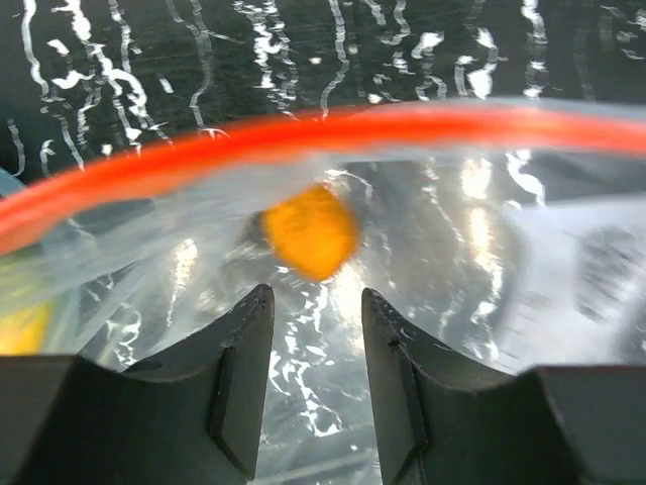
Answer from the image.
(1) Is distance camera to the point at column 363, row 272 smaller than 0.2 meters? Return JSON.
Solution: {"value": false}
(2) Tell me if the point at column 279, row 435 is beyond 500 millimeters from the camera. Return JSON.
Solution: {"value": false}
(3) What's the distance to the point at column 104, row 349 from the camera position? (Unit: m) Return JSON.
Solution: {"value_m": 0.294}
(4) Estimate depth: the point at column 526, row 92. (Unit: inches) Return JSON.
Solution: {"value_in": 11.5}
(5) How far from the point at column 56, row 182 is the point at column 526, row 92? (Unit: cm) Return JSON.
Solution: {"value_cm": 34.4}
